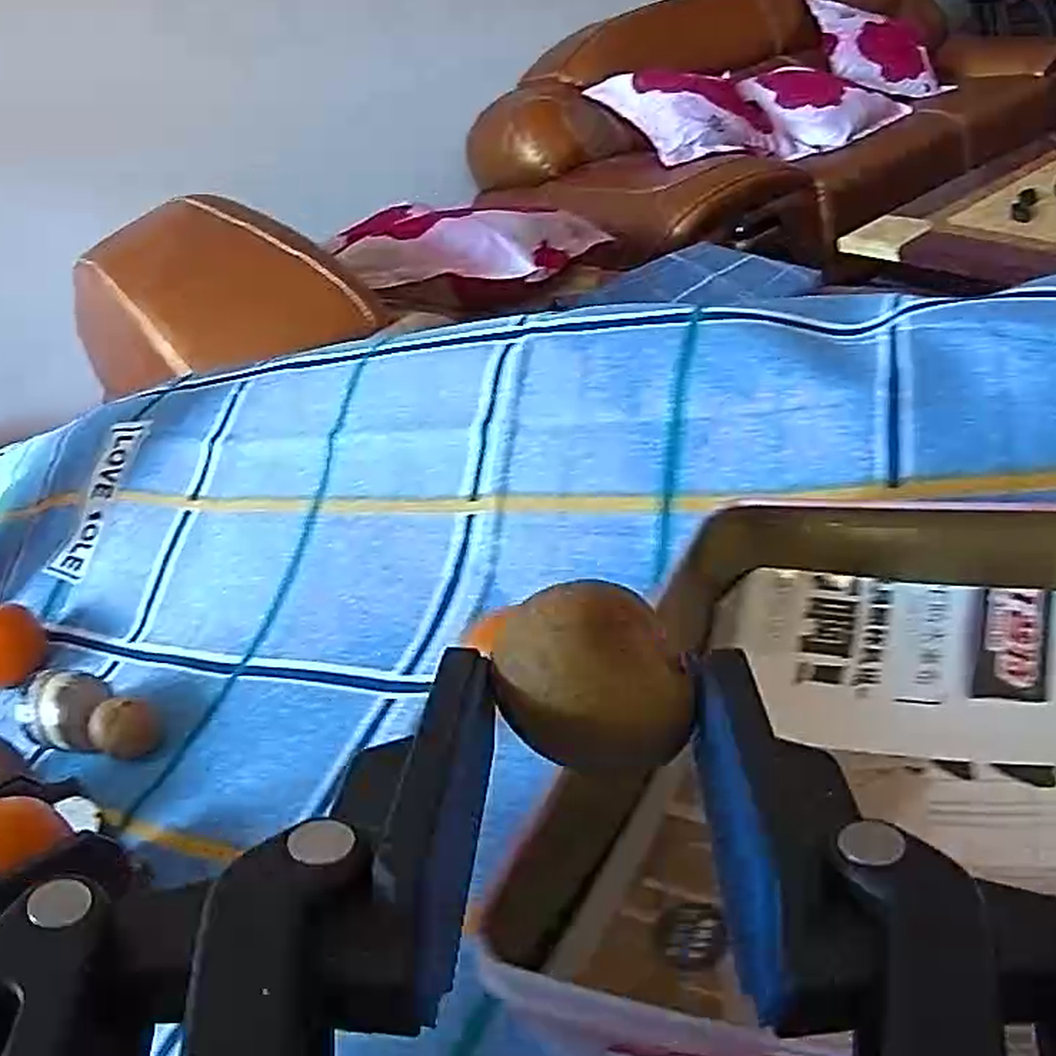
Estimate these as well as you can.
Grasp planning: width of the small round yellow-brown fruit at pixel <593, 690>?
2.4 cm.

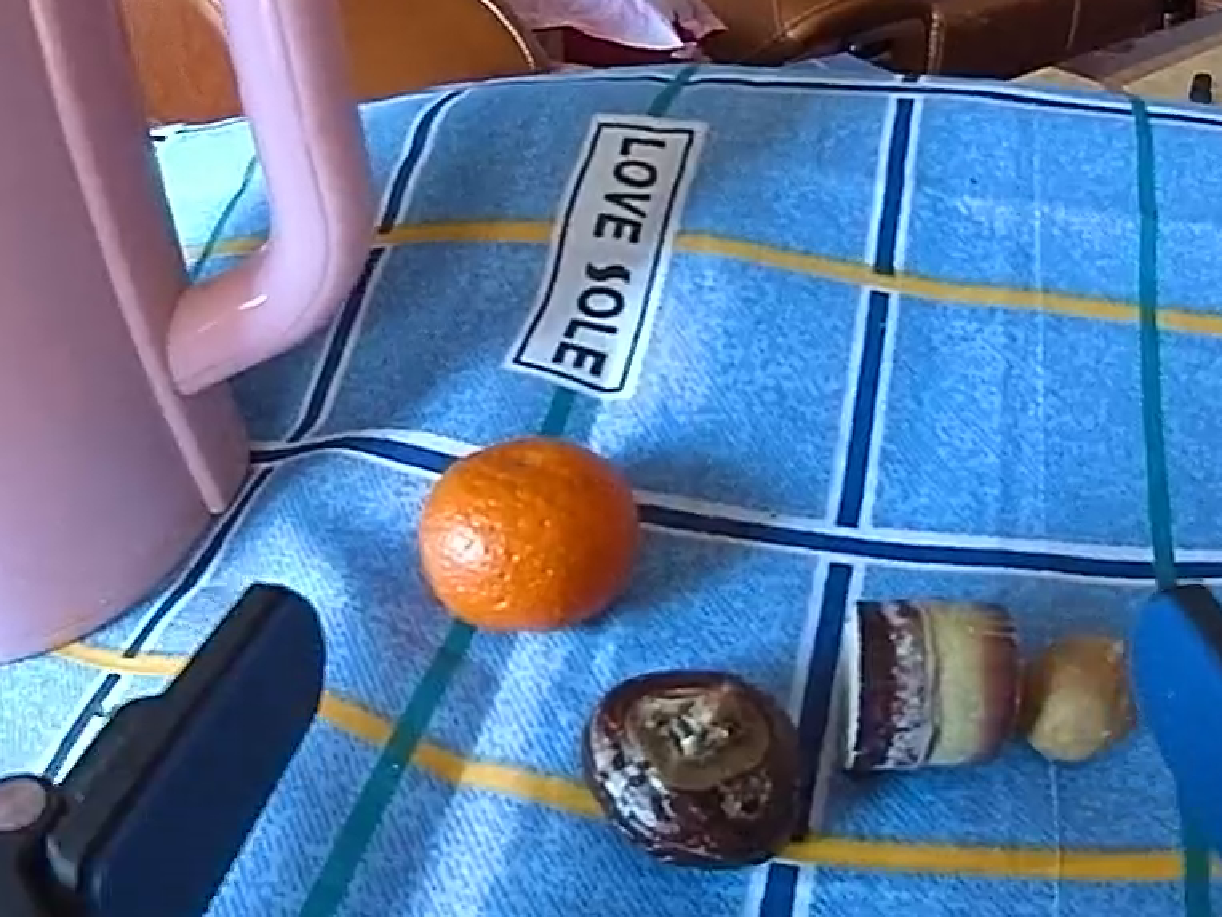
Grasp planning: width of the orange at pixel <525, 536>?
4.6 cm.

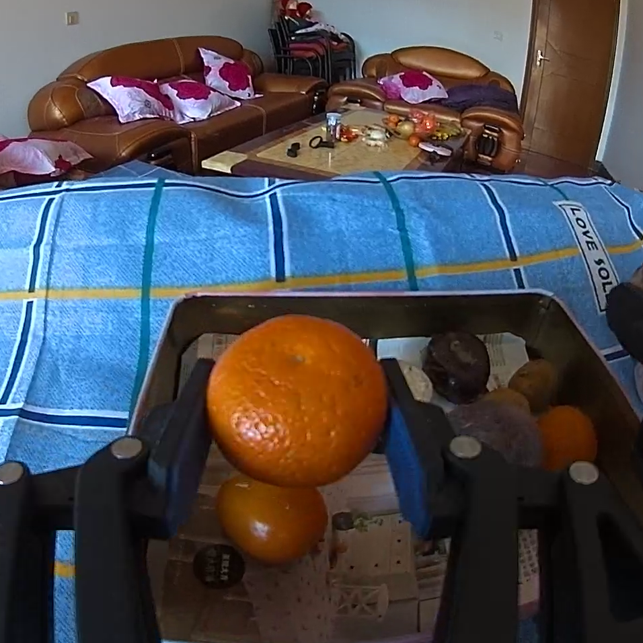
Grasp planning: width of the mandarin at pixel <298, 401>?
4.3 cm.

